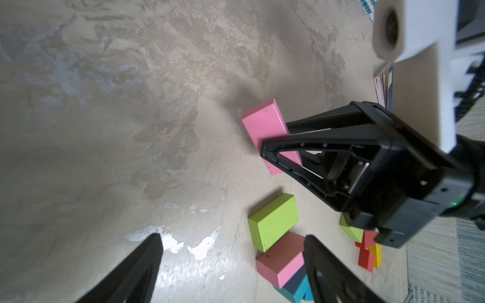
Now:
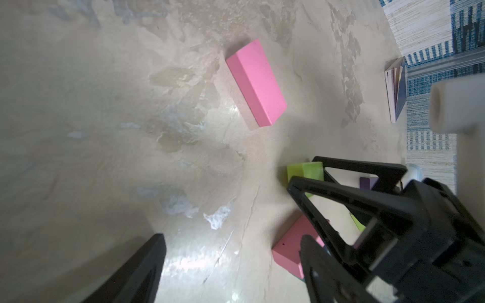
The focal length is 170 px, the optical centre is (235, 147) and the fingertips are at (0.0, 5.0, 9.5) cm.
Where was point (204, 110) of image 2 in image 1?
[184, 155]
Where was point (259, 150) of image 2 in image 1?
[240, 181]
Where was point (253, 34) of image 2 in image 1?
[230, 76]
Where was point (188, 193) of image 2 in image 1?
[173, 231]
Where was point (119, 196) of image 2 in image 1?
[110, 244]
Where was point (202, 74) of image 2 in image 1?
[181, 123]
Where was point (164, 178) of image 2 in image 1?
[150, 222]
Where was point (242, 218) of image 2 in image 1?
[226, 246]
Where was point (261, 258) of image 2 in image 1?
[246, 280]
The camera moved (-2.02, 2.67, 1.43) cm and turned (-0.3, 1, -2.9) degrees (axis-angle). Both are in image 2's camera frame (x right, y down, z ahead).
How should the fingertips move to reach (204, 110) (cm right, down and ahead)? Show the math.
Same point in image 1: (184, 155)
Lens distortion: small
Corrected for the turn = (184, 155) rotated by (0.3, -1, 2.9) degrees = (180, 151)
Parallax in y = 151 - 110 = 41 px
Pixels from centre = 151 - 147 = 4 px
Depth = (focal length * move down - pixels from centre * move ahead) / parallax = (170 * 2.67 - 4 * 1.43) / 41 = (453.9 - 5.72) / 41 = 448.18 / 41 = 10.9 cm
Right of the camera ~ -2.0 cm
Down from the camera ~ -2.2 cm
From the fingertips = (right, down, depth) - fingertips = (-2.0, -2.2, 10.9) - (0.0, 5.0, 9.5) = (-2.0, -7.2, 1.4) cm
Between the fingers? no
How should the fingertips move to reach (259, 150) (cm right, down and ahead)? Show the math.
Same point in image 1: (240, 181)
Lens distortion: small
Corrected for the turn = (240, 181) rotated by (0.3, -1, 2.9) degrees = (235, 180)
Parallax in y = 180 - 150 = 30 px
Pixels from centre = 180 - 147 = 33 px
Depth = (focal length * move down - pixels from centre * move ahead) / parallax = (170 * 2.67 - 33 * 1.43) / 30 = (453.9 - 47.19) / 30 = 406.71 / 30 = 13.6 cm
Right of the camera = (x - centre x) * depth / focal length = (259 - 235) * 13.6 / 170 = 1.9 cm
Down from the camera = (y - centre y) * depth / focal length = (150 - 147) * 13.6 / 170 = 0.2 cm
From the fingertips = (right, down, depth) - fingertips = (1.9, 0.2, 13.6) - (0.0, 5.0, 9.5) = (1.9, -4.8, 4.1) cm
Between the fingers? no
